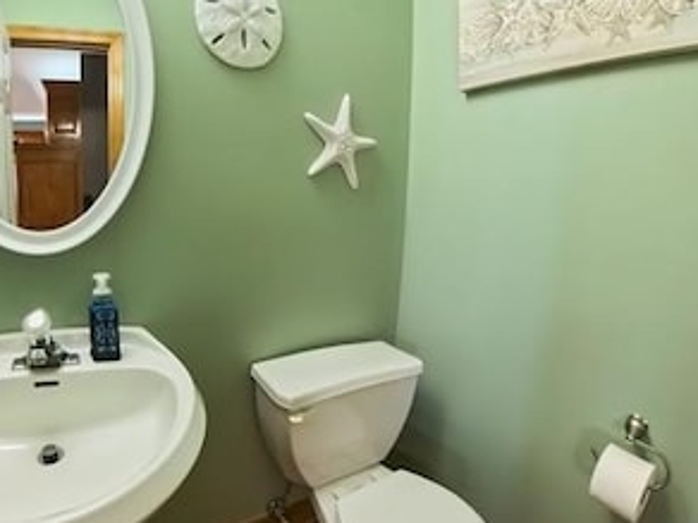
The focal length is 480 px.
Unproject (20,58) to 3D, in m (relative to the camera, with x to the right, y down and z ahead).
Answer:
(-0.77, -0.47, 0.95)

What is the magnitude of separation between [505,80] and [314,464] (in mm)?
1122

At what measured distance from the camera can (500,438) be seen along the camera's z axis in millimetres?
1478

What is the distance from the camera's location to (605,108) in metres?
1.23

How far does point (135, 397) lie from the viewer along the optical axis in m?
0.97

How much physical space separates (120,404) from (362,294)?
32.9 inches

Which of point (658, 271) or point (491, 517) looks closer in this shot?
point (658, 271)

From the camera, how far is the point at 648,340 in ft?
4.01

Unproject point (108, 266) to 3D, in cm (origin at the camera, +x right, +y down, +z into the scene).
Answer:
(-63, 1, 110)

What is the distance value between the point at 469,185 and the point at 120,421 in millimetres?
1122

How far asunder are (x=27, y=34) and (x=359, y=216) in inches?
40.3

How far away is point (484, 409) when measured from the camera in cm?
151

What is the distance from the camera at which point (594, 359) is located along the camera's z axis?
51.3 inches

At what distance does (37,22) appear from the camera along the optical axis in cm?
96

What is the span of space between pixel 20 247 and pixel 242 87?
70 cm

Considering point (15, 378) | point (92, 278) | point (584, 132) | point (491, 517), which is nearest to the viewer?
point (15, 378)

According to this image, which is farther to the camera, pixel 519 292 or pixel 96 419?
pixel 519 292

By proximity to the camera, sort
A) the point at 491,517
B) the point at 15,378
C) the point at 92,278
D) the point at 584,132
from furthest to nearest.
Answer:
the point at 491,517 > the point at 584,132 > the point at 92,278 > the point at 15,378

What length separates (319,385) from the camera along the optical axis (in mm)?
1262

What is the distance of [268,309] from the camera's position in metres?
1.38

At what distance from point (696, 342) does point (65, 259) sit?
139cm

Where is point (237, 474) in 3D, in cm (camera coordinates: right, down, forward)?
(-37, 65, 142)
